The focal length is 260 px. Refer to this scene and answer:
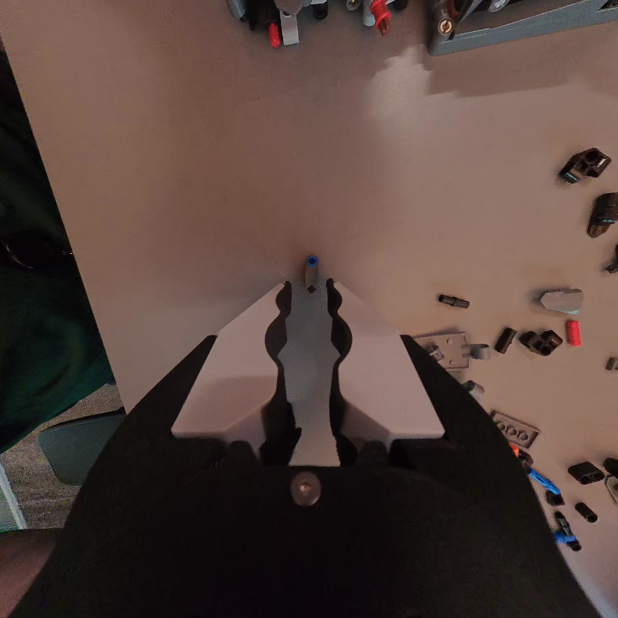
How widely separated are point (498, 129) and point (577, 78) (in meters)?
0.04

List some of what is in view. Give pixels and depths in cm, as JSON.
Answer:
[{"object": "blue pin", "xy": [312, 261], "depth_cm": 15.1}]

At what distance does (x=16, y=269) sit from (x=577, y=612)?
0.31 metres

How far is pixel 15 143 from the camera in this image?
20.4cm

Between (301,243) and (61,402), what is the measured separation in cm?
31.9

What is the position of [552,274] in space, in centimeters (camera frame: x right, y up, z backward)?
(14.1, 2.0, -15.0)

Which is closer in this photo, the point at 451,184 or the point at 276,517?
the point at 276,517

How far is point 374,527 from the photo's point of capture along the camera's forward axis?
44 mm

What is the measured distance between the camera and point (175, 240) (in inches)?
6.32

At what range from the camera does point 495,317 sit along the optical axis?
0.16m

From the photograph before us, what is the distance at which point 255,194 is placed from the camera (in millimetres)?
153

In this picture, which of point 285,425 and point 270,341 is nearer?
point 270,341

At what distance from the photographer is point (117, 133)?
15.0 centimetres

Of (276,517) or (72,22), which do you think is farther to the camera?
(72,22)

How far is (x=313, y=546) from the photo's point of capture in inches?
1.67

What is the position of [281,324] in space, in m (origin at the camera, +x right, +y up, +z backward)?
(-0.011, -0.007, -0.108)

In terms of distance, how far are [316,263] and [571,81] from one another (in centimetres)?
15.9

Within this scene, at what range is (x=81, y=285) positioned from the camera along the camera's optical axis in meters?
0.24
